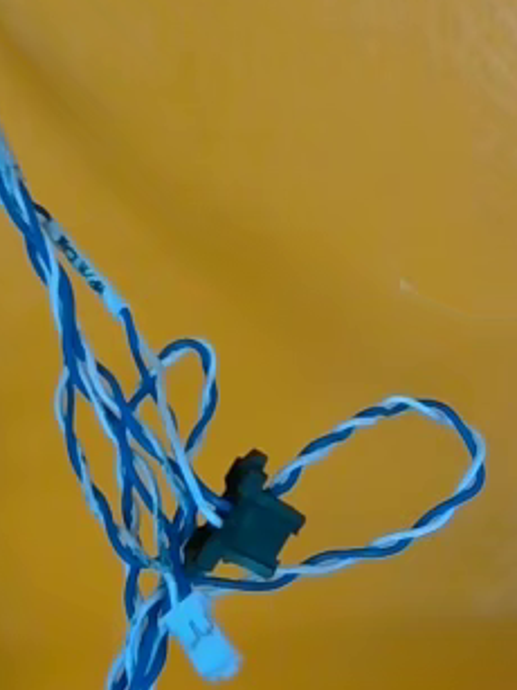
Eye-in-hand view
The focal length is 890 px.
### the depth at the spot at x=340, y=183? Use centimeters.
roughly 17.4cm

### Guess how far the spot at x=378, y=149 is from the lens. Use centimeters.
roughly 17.3cm

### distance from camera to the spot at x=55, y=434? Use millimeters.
roughly 180mm

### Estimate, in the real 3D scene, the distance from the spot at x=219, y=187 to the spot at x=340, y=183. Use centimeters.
roughly 2.3cm

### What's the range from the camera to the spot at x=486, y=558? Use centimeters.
roughly 19.7cm

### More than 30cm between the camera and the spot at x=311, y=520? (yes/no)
no

